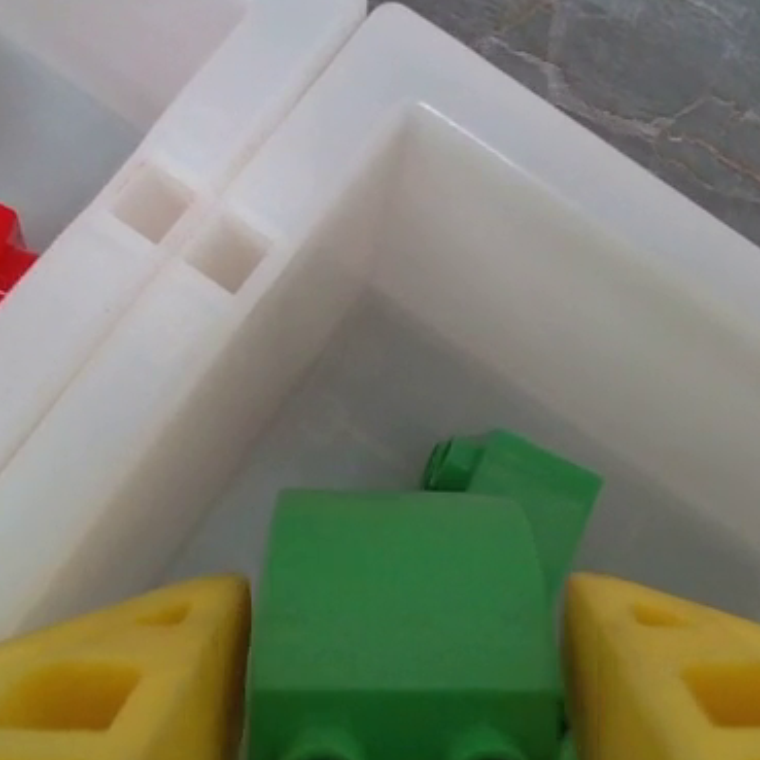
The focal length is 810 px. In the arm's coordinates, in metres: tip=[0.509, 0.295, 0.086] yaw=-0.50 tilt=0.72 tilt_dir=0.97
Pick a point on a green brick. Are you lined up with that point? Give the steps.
Green brick: pixel (400, 637)
Spot straight below the gripper: (411, 613)
Gap right in the image ≈ -0.004 m
Gap up in the image ≈ 0.000 m
Image right, in the arm's axes = (cos(yaw), sin(yaw)) = (cos(-0.50), sin(-0.50)) = (0.878, -0.479)
Image up, in the arm's axes = (-sin(yaw), cos(yaw)) = (0.479, 0.878)
Move = gap right × image right + gap up × image up = -0.004 × (0.878, -0.479) + 0.000 × (0.479, 0.878) = (-0.004, 0.002) m
New position = tip + move = (0.509, 0.295) + (-0.004, 0.002) = (0.505, 0.297) m
Length of the move = √((-0.004)² + 0.002²) = 0.004 m
Lined up (within 0.02 m)? 0.004 < 0.02, so yes
